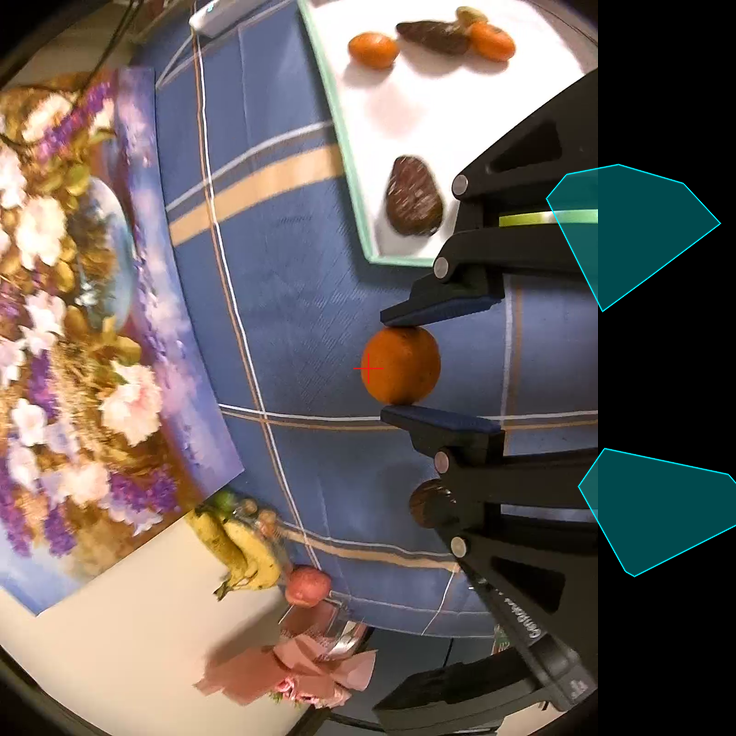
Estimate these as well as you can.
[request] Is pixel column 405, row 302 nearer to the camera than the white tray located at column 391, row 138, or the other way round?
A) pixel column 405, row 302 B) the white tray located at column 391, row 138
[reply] A
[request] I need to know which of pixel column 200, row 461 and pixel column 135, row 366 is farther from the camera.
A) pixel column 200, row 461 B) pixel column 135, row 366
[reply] A
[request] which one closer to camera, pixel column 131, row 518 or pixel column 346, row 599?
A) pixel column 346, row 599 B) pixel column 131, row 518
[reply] B
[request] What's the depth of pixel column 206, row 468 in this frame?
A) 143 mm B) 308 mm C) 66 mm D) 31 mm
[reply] B
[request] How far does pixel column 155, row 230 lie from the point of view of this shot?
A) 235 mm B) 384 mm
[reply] A
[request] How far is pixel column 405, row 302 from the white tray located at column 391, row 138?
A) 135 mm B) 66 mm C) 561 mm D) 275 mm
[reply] A
